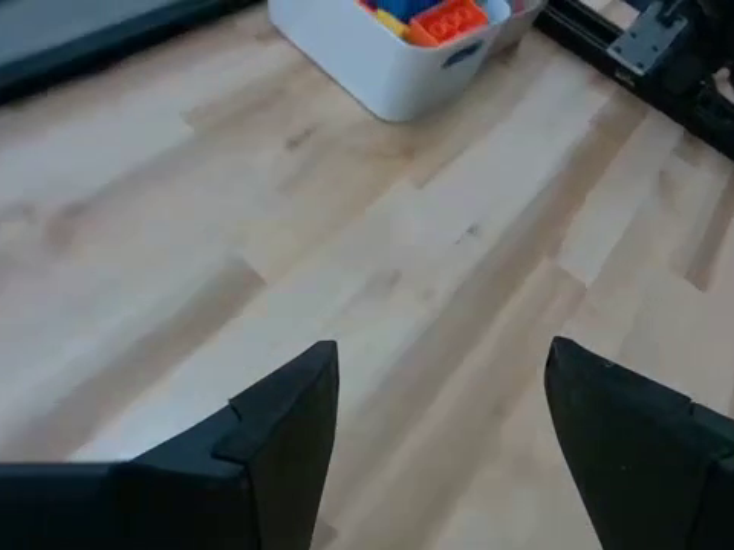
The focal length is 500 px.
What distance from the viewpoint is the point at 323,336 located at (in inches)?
12.64

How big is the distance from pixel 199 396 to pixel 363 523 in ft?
0.379

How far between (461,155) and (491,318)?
16.2 cm

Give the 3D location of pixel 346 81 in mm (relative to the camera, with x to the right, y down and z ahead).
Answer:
(-18, -170, 438)

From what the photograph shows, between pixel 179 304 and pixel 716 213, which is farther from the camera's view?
pixel 716 213

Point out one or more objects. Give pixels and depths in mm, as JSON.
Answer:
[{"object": "trays", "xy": [390, 83], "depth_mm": 401}]

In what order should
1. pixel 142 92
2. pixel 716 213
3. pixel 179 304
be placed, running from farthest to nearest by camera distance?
pixel 716 213
pixel 142 92
pixel 179 304

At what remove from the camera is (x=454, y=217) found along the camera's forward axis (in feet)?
1.307

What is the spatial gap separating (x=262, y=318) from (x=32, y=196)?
16.8 cm

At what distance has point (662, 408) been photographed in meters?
0.070

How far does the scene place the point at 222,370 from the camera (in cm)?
29.6

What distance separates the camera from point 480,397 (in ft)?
1.054

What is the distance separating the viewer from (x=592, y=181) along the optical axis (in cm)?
46.1

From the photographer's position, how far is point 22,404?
0.870 ft

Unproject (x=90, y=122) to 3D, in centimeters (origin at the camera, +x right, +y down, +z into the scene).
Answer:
(-19.9, -11.0, 36.8)

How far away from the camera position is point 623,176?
0.475 meters

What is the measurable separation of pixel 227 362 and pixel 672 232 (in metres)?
0.409

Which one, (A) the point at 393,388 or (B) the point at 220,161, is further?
(B) the point at 220,161
